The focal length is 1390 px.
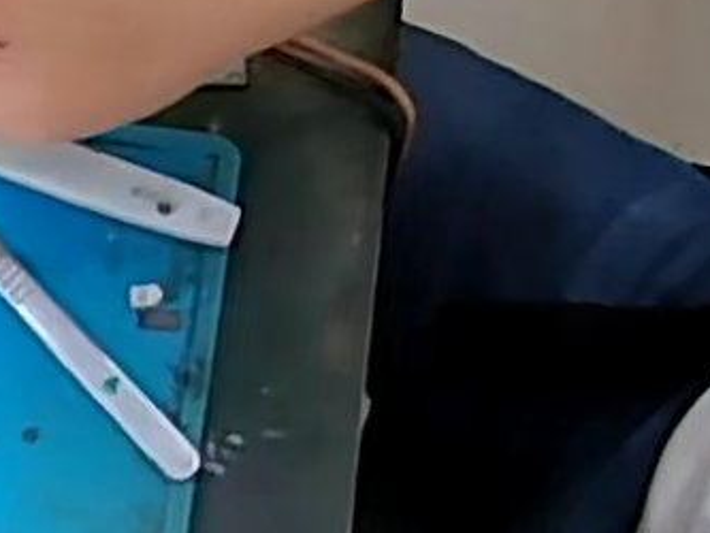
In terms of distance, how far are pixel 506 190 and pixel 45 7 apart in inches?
14.51

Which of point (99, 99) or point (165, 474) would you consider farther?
point (165, 474)

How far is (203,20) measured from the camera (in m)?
0.303

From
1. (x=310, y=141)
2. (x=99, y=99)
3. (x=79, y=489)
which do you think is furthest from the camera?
(x=310, y=141)

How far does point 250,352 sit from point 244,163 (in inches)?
2.08

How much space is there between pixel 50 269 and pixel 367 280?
8.4 cm

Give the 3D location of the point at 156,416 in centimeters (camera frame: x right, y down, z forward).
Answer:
(-4.9, 3.7, 34.7)

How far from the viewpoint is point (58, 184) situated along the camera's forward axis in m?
0.364

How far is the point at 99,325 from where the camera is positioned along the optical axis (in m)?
0.356

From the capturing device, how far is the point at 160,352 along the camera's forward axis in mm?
356

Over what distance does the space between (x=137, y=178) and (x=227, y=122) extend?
3.2 cm

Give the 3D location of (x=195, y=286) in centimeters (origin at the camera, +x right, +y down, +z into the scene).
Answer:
(-4.2, 0.5, 36.3)

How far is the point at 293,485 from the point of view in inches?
13.75

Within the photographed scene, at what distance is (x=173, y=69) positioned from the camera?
1.008ft

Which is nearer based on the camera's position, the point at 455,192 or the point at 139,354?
the point at 139,354

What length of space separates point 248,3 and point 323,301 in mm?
91

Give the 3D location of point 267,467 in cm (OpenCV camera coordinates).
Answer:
(-2.2, 5.0, 35.0)

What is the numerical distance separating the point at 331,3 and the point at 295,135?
61 millimetres

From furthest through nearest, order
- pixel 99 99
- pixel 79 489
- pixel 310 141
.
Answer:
1. pixel 310 141
2. pixel 79 489
3. pixel 99 99

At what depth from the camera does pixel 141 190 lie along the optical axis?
1.194 feet

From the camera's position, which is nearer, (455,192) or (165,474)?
(165,474)

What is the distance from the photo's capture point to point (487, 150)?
65.1 centimetres

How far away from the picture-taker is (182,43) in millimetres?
304
